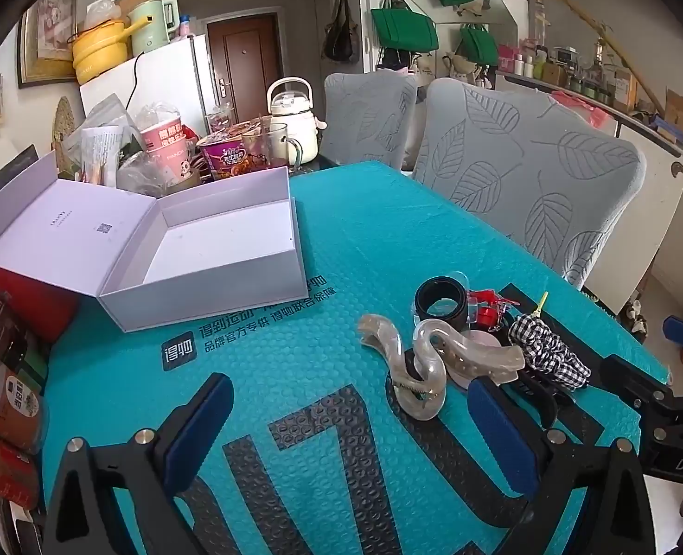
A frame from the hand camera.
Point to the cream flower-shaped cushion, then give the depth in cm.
There isn't a cream flower-shaped cushion in this view.
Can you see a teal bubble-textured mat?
yes
